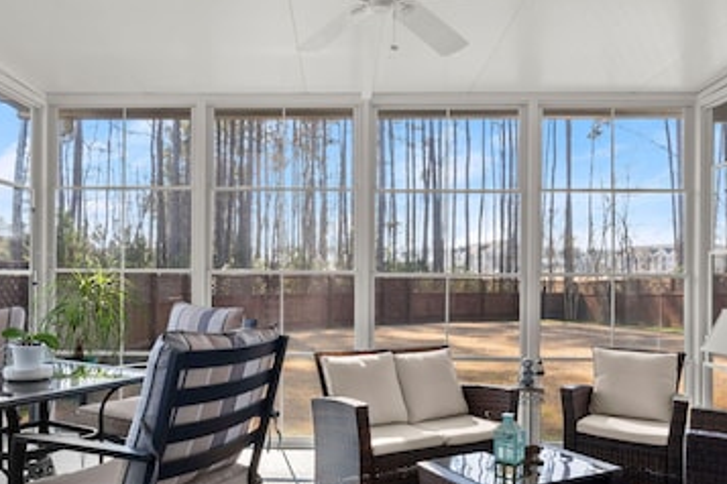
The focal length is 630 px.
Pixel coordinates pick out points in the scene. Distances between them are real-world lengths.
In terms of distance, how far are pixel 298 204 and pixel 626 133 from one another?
2.61m

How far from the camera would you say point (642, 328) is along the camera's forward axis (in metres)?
5.02

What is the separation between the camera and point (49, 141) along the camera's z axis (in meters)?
4.92

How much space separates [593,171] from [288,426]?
10.1ft

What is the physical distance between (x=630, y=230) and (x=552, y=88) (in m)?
1.25

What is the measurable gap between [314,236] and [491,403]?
1.84 metres

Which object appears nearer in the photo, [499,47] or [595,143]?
[499,47]

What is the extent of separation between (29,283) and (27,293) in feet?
0.27

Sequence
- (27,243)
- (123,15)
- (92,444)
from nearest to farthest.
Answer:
(92,444)
(123,15)
(27,243)

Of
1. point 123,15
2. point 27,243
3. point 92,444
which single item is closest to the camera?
point 92,444

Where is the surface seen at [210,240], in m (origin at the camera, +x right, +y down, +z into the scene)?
(-1.19, 0.00, 4.86)

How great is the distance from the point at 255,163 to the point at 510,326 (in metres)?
2.35

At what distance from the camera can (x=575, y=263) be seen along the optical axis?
16.5ft

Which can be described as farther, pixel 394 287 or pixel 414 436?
pixel 394 287

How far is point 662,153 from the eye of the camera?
5151 millimetres

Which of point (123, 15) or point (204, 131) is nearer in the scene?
point (123, 15)

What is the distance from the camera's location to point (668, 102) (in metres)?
5.12

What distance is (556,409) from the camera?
5021 mm

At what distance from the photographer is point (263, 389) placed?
2.01m

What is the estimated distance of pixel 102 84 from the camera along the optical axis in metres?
4.77

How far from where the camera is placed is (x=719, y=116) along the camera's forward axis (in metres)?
4.95

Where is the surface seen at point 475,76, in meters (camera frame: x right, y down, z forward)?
(0.77, -1.14, 4.60)

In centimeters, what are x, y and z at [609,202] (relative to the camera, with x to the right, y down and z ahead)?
(190, -29, 509)
